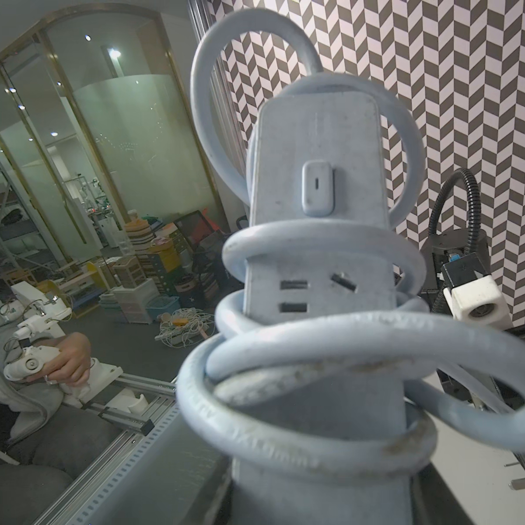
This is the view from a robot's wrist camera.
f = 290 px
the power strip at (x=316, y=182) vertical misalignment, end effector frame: Up: 7.1 cm.
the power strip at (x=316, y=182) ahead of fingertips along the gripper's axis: 2.5 cm.
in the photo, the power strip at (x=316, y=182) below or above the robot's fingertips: Above.
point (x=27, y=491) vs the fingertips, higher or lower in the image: Lower.
